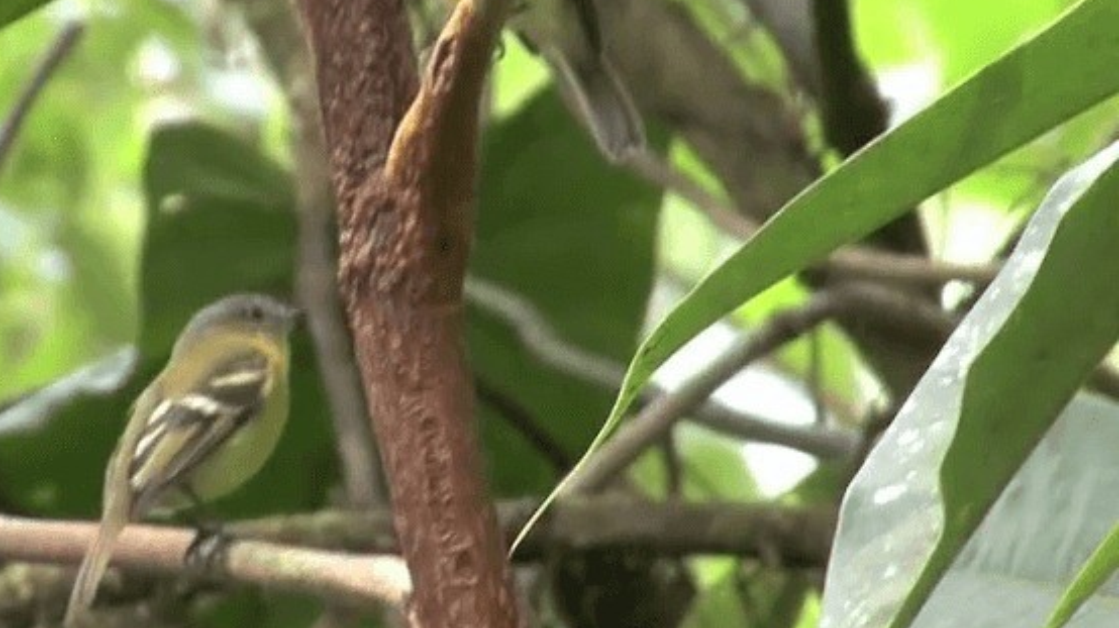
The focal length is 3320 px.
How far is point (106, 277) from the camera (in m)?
1.255
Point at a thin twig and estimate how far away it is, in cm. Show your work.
Position in the image: (613, 374)
Endpoints: (467, 297), (855, 447)
Apparent size = sqrt((855 - 467)**2 + (447 - 297)**2) = 416 px
Actual size ~ 12.3 cm
Distance from the camera = focal length * actual size / apparent size = 3320 * 12.3 / 416 = 98.2 cm
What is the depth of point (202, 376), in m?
0.994
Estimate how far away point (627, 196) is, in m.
1.085
